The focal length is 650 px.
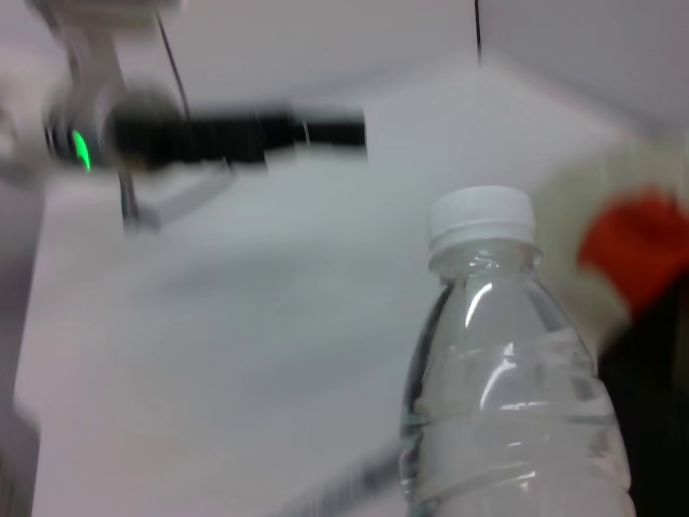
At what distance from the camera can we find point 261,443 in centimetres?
39.8

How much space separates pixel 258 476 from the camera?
37.7 centimetres

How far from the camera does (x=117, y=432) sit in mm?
428

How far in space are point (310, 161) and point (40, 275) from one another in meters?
0.295

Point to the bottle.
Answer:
(506, 399)

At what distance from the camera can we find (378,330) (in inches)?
18.39

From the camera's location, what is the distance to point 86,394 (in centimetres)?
46.6

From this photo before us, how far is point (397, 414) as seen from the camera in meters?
0.399

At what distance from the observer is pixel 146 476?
15.45 inches

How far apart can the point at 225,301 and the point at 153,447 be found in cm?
14.9

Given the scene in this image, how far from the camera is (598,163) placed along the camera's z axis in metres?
0.508

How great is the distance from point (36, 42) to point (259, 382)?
57.2cm

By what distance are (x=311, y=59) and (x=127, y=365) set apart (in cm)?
54.1

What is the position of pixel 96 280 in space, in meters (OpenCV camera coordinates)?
(-0.232, 0.018, 0.595)

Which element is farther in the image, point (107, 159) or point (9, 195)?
point (9, 195)

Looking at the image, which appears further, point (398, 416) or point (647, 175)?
point (647, 175)

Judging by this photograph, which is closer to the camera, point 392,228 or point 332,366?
point 332,366

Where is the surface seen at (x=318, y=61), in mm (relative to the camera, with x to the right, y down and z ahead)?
(-46, -269, 887)
